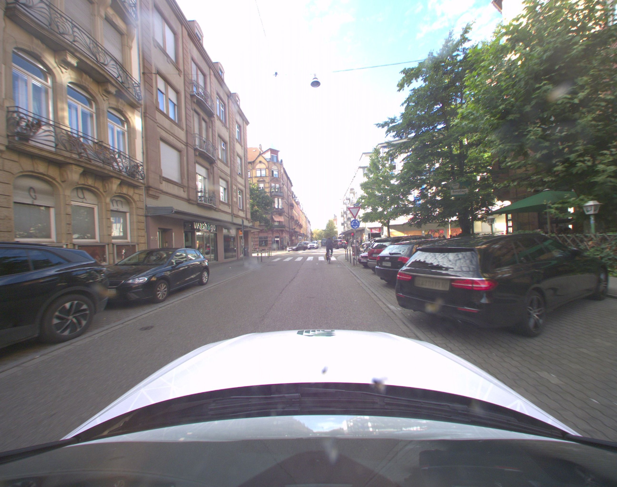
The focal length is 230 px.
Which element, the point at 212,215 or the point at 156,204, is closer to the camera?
the point at 156,204

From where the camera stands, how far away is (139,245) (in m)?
10.4

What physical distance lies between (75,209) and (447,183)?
1726cm

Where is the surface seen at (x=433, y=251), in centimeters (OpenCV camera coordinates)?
(241, 19, 460)

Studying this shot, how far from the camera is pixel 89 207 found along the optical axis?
8.64 meters

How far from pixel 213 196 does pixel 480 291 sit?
17.6m

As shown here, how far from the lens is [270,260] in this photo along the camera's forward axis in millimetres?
19794

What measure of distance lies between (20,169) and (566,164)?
1626 centimetres

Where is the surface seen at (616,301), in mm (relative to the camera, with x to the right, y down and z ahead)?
(5858, 1136, 4458)

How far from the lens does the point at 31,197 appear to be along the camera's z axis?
679cm

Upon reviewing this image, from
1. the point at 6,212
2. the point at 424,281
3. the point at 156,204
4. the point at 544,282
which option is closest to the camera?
the point at 424,281

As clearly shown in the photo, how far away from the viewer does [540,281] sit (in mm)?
5600

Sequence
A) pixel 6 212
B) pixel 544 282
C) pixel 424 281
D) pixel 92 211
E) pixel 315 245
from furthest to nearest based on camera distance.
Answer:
pixel 315 245 > pixel 92 211 > pixel 6 212 > pixel 544 282 > pixel 424 281

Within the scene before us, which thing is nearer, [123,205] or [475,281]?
[475,281]

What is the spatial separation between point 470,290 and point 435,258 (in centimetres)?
170

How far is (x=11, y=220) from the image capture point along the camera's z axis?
612 cm

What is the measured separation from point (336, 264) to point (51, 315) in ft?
42.2

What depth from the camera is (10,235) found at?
6.07m

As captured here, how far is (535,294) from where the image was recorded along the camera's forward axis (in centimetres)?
363

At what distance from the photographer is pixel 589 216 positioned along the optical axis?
741cm

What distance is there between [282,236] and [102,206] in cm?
4129

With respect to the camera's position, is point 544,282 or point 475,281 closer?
point 475,281

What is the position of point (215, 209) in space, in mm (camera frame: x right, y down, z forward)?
(-7491, -2472, 17700)
